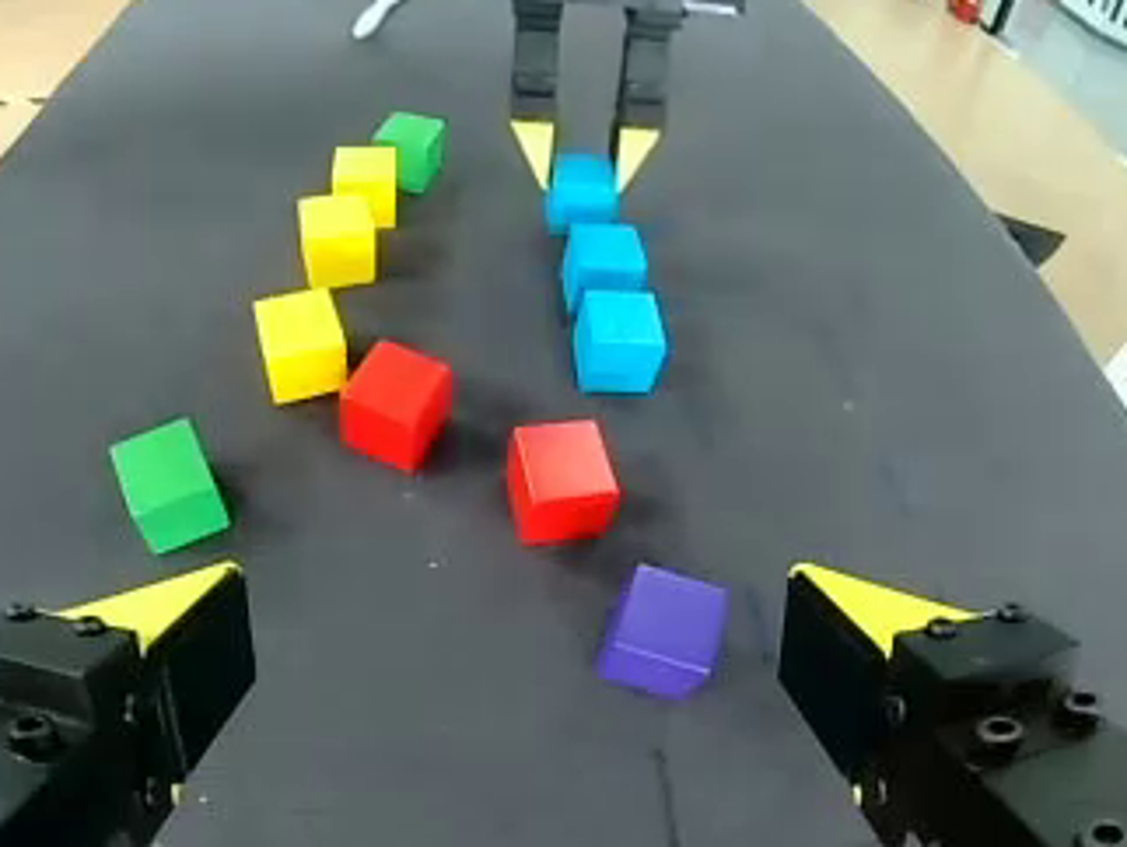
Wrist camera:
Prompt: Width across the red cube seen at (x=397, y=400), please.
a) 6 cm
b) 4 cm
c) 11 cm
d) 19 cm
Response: b

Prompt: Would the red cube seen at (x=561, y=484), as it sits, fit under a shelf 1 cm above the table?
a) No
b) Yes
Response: a

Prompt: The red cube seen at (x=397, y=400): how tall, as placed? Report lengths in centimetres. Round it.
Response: 3 cm

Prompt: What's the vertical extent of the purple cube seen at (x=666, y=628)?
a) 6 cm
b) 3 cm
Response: b

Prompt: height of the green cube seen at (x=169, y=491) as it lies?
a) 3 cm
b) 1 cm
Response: a

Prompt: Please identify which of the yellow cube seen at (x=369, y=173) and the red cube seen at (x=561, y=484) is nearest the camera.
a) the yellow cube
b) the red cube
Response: b

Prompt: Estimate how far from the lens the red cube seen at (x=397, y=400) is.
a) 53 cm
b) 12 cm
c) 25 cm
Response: c

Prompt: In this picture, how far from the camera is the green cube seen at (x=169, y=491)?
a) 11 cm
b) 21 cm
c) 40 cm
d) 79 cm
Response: b

